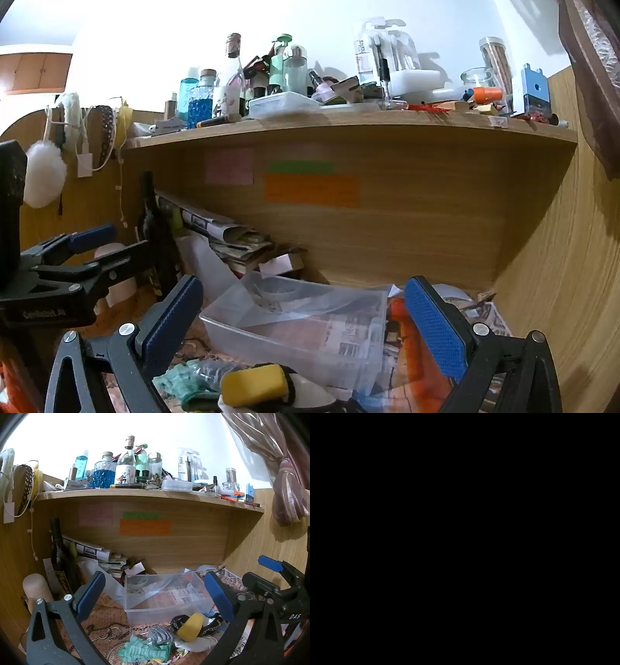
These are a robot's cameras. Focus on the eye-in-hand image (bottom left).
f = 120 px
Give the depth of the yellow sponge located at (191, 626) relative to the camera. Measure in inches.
around 7.0 inches
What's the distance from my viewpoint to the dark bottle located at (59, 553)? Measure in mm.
around 227 millimetres
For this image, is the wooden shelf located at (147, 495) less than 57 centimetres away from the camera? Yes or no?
yes
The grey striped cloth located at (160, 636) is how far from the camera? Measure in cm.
around 18.6 centimetres
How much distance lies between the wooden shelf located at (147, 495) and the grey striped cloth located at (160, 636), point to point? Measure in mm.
around 299 millimetres
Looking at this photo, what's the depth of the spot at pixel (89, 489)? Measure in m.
around 0.229 metres
